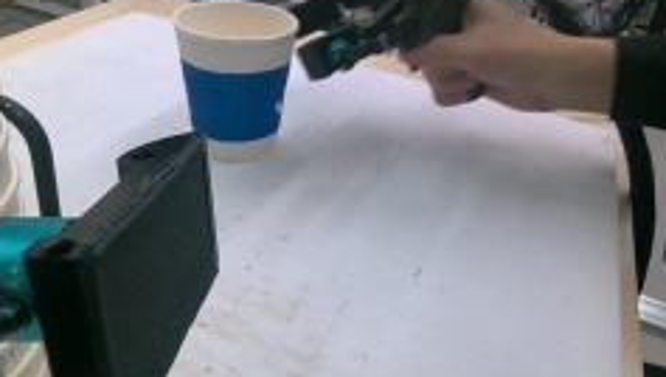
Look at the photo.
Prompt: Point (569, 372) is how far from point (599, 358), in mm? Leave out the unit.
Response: 22

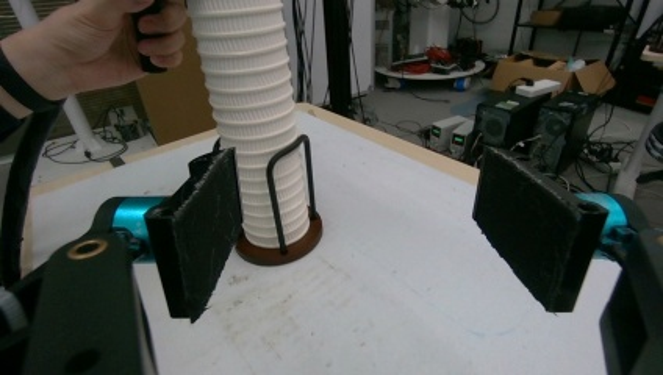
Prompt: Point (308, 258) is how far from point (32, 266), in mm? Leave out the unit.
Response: 321

